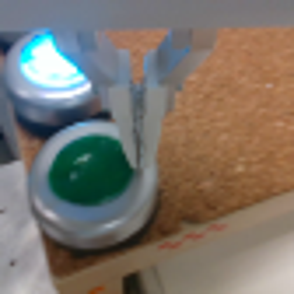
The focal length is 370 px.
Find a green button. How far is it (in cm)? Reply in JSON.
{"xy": [96, 169], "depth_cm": 17.7}
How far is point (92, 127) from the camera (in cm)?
19.5
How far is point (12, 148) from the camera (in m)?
1.204
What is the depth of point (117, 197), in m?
0.176
